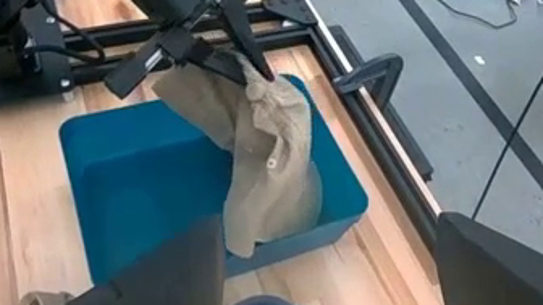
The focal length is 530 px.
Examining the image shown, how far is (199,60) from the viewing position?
0.420 m

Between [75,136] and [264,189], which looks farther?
[75,136]

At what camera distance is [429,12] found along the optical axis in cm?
224.2

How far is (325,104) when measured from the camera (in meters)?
0.652

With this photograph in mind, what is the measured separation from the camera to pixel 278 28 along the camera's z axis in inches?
28.03

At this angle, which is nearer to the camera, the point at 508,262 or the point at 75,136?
the point at 508,262

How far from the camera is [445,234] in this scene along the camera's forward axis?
0.102m

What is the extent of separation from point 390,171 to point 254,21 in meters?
0.288

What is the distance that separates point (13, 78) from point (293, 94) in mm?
339

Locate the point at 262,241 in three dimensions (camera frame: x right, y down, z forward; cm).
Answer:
(-0.7, 7.7, 45.8)

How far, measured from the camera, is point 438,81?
1.981 metres

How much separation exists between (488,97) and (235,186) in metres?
1.770

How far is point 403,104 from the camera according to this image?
1.886 metres

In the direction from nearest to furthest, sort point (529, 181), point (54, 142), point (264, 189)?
1. point (264, 189)
2. point (54, 142)
3. point (529, 181)

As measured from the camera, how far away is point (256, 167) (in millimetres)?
433

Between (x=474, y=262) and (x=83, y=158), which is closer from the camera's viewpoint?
(x=474, y=262)

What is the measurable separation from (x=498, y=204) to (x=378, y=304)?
1319 millimetres

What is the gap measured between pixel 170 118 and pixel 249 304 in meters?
0.217

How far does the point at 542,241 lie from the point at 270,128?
1.486 metres

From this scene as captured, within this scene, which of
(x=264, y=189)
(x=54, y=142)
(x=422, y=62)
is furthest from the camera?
(x=422, y=62)

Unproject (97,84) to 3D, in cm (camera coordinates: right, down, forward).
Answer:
(-20.6, -8.1, 62.9)

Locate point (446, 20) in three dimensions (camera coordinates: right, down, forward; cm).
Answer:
(75.5, -57.0, 221.7)

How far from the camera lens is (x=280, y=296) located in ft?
1.653
